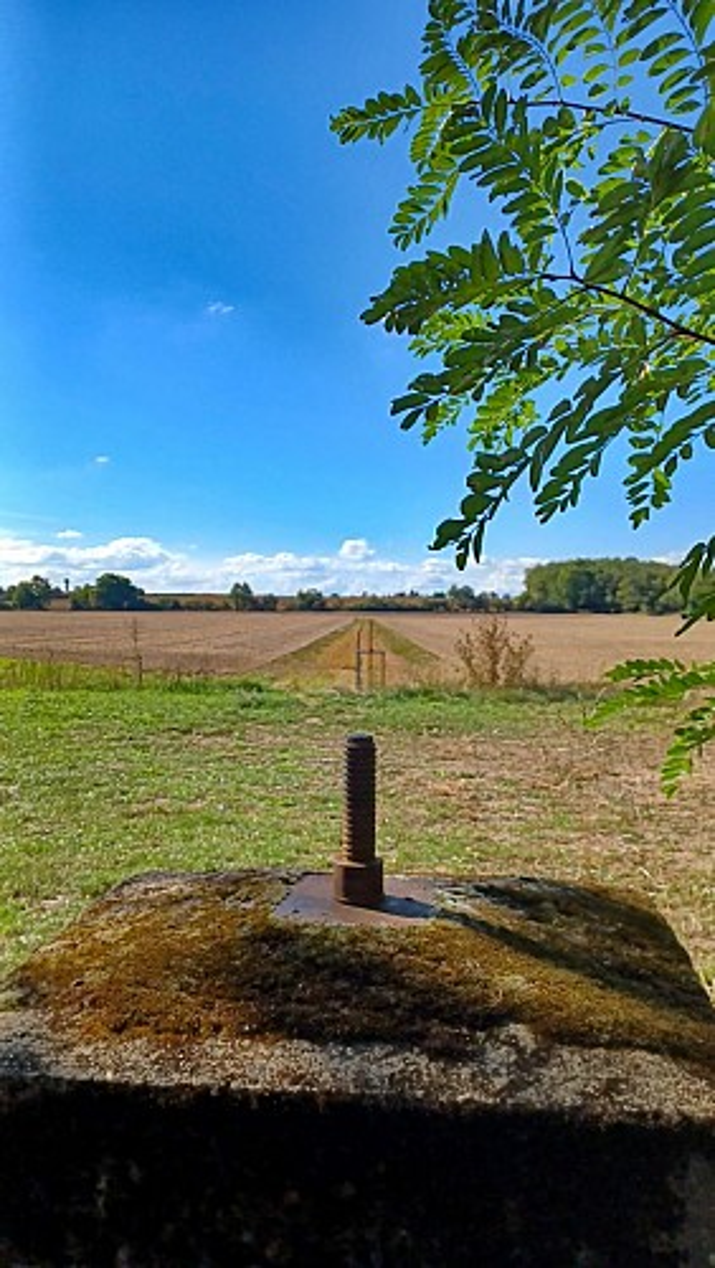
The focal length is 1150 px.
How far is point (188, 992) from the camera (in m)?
0.998
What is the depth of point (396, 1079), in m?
0.949
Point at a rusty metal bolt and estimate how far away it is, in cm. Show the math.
Location: (358, 830)
Endpoints: (358, 906), (361, 734)
Apparent span = sqrt((361 - 358)**2 + (906 - 734)**2) = 172 px
Physical span ~ 16.1 cm
Depth = focal length * physical span / apparent span = 1150 * 16.1 / 172 = 107.6 cm
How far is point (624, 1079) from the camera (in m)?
0.952
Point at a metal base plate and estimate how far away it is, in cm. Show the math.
Location: (346, 914)
Endpoints: (280, 904), (434, 906)
Apparent span = sqrt((434 - 280)**2 + (906 - 904)**2) = 154 px
Physical span ~ 14.5 cm
Depth = focal length * physical span / apparent span = 1150 * 14.5 / 154 = 108.3 cm
